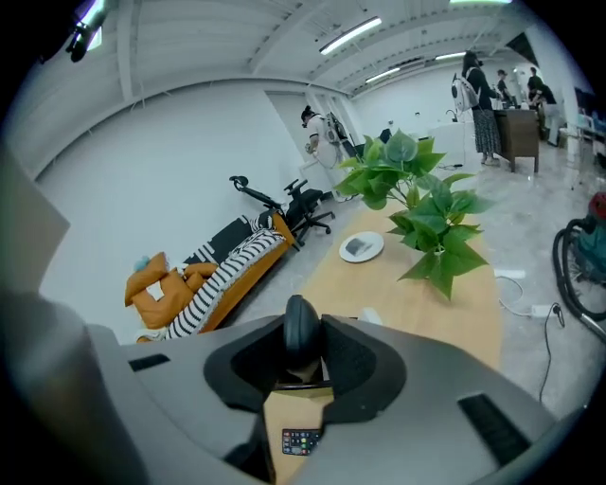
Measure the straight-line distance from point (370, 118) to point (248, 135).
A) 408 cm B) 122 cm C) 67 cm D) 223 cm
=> A
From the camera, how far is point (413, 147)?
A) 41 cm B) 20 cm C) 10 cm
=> B
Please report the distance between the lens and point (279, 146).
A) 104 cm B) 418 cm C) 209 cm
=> C
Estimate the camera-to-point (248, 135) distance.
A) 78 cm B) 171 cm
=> B
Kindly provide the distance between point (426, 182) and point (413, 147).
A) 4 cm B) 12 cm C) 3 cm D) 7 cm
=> D
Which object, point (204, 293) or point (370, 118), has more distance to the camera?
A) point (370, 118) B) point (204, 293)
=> A
